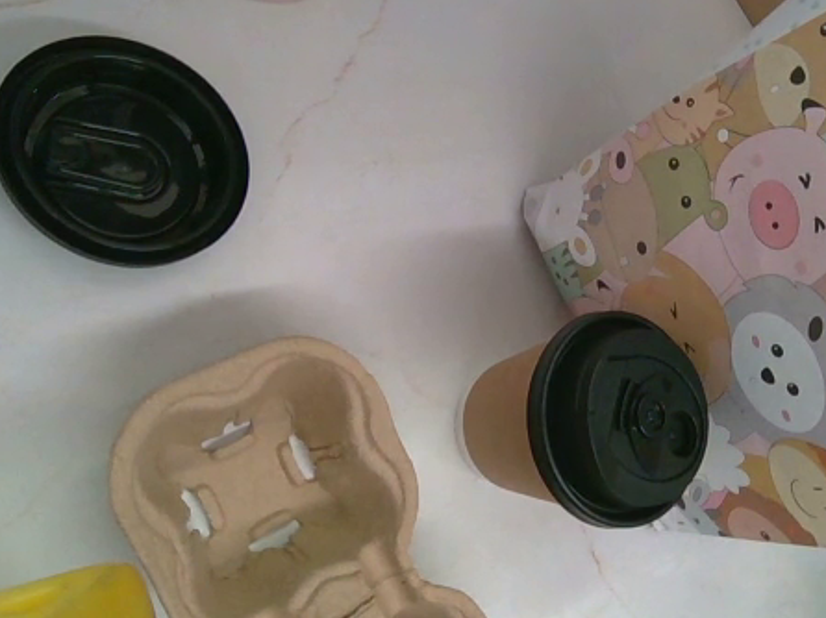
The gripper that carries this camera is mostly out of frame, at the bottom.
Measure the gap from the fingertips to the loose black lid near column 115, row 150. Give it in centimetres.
27cm
